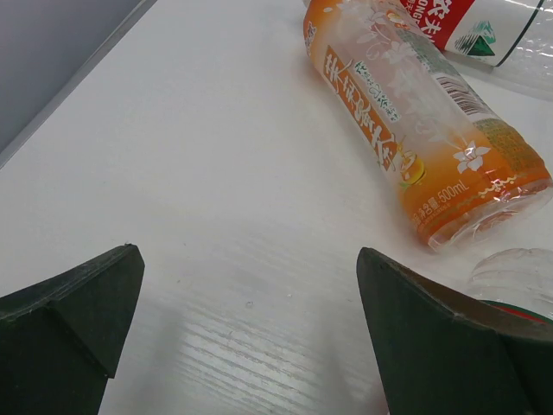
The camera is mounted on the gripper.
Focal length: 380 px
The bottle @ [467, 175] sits 4.1 in from the gripper's fingertips.
